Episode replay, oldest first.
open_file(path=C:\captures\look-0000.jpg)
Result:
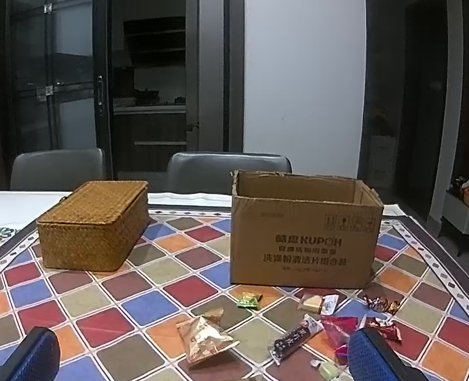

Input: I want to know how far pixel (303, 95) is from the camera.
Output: That's 1.61 metres.
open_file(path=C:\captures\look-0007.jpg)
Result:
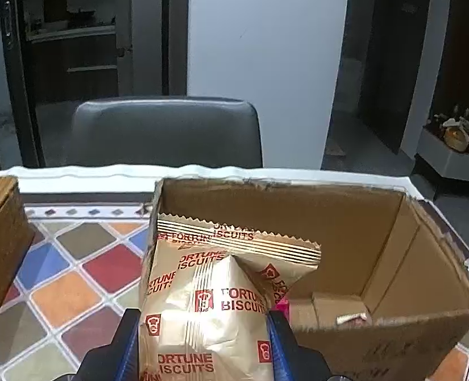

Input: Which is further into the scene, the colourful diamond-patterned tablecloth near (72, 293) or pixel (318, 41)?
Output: Pixel (318, 41) lies farther out.
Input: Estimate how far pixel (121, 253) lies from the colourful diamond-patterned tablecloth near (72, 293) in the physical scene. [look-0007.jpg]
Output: ~0.09 metres
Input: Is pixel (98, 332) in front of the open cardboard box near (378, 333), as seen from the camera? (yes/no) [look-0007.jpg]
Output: No.
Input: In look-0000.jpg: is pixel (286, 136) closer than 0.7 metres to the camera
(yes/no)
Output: No.
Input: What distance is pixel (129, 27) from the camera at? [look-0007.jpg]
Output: Depth: 1.36 metres.
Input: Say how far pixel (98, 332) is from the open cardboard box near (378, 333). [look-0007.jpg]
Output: They're about 0.27 metres apart.
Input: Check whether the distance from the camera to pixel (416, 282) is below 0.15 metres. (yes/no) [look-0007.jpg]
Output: No.
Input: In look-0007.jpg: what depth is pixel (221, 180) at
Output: 0.29 metres or so.
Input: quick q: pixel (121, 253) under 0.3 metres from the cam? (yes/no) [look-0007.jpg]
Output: No.
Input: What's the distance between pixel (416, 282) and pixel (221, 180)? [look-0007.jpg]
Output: Around 0.20 metres.
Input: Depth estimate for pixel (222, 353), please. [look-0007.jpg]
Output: That's 0.09 metres.
